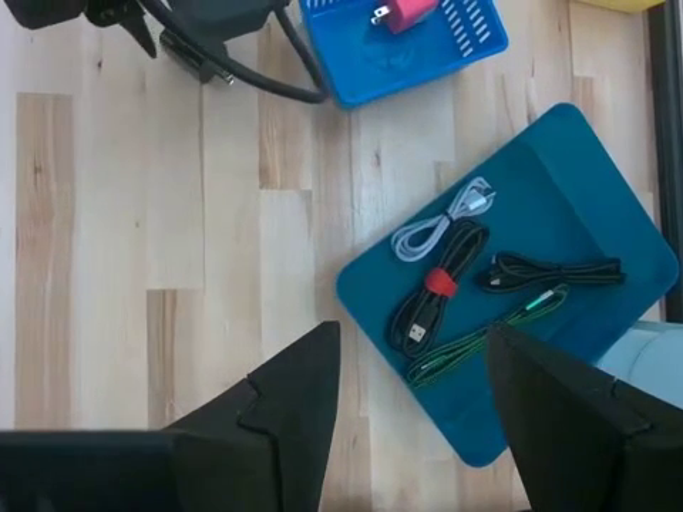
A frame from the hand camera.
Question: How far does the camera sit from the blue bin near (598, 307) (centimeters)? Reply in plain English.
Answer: That's 41.9 cm.

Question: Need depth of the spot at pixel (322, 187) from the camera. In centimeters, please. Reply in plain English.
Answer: Around 39.9 cm.

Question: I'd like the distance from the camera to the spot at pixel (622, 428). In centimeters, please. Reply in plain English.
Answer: Roughly 5.8 cm from the viewpoint.

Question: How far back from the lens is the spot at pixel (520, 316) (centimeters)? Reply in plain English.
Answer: The camera is 40.0 cm from the spot at pixel (520, 316).

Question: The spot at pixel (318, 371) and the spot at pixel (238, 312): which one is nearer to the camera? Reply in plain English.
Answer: The spot at pixel (318, 371).

